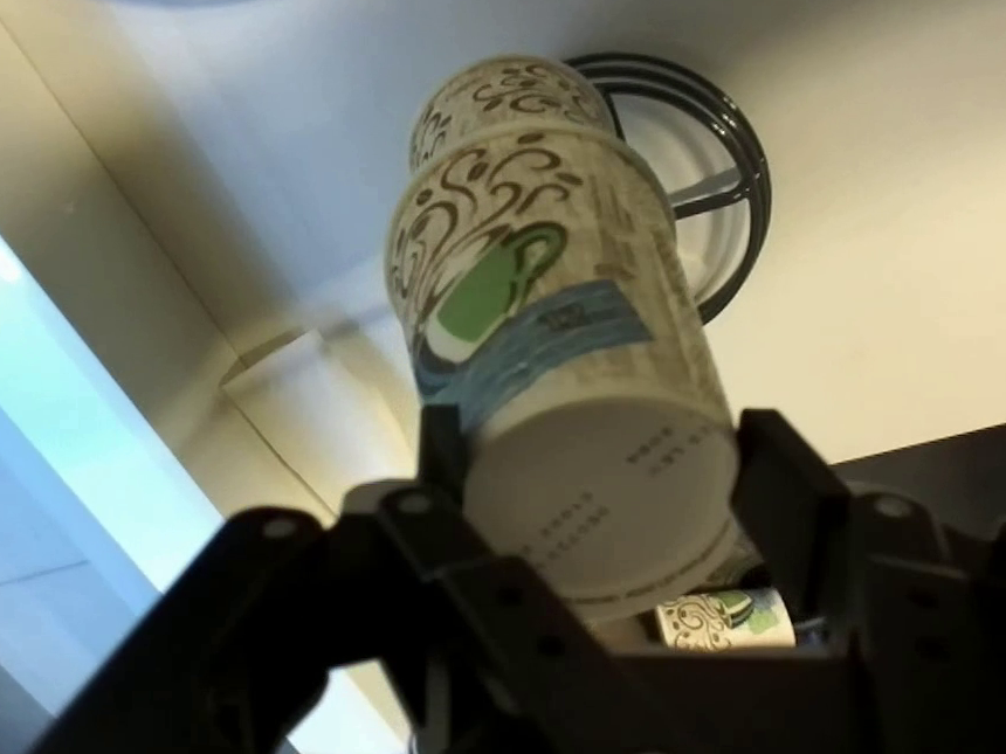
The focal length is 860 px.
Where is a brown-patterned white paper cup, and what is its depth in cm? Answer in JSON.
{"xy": [535, 274], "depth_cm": 16.8}
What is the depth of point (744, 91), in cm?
42.7
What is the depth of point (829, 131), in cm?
42.7
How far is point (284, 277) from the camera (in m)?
0.56
